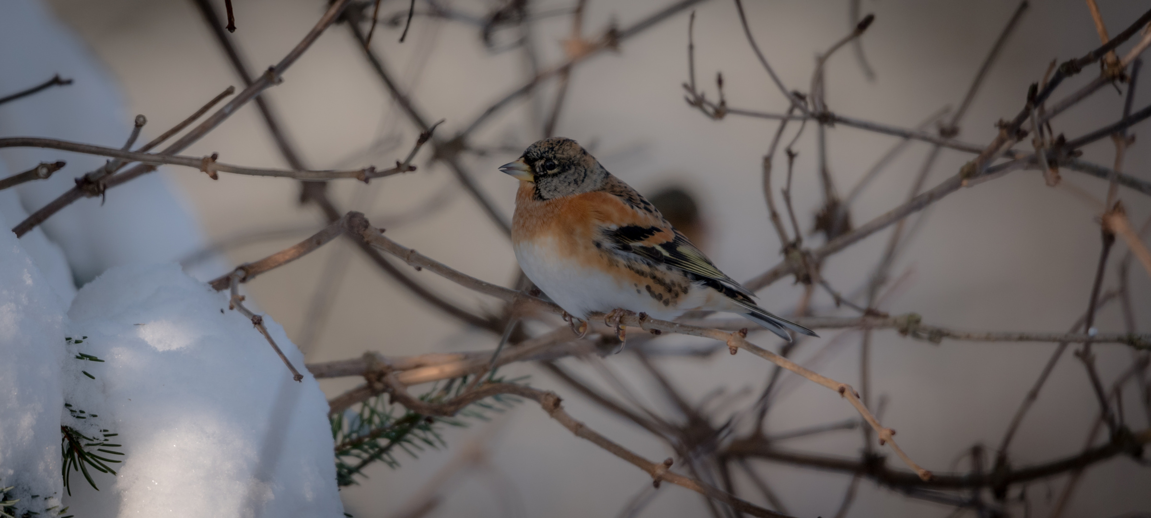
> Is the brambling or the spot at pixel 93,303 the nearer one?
the spot at pixel 93,303
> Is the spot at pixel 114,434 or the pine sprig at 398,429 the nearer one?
the spot at pixel 114,434
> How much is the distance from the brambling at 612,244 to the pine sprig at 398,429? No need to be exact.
12 centimetres
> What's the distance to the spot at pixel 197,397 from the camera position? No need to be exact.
23 centimetres
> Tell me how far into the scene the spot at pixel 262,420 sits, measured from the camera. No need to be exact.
24 centimetres
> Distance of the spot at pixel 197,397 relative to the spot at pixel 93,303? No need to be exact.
6 centimetres
